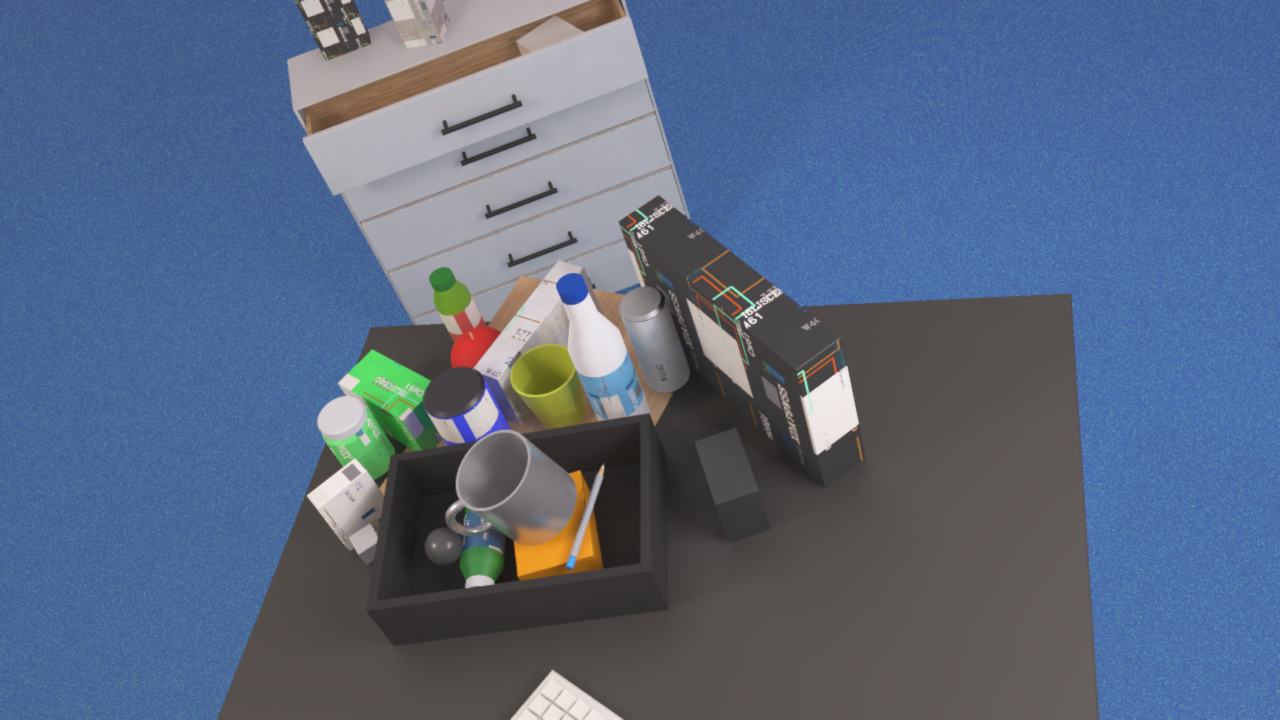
Prompt: How far is the cup at (546, 377) from me, looking through this camera? Use centimetres. Answer in a sentence.
Response: The cup at (546, 377) has a depth from the camera of 151 centimetres.

Prompt: Estimate the camera's range to the block at (732, 485). Use centimetres. Answer in a sentence.
Response: Along the camera's viewing axis, the block at (732, 485) is 130 centimetres out.

Prompt: Looking at this photo, what's the depth of the can at (462, 406)? Use centimetres. Answer in a sentence.
Response: Along the camera's viewing axis, the can at (462, 406) is 141 centimetres out.

Prompt: What depth would a depth sensor at the camera report for the spot at pixel (327, 143)? Use centimetres. Tell me briefly.
Response: The depth at the spot at pixel (327, 143) is 230 centimetres.

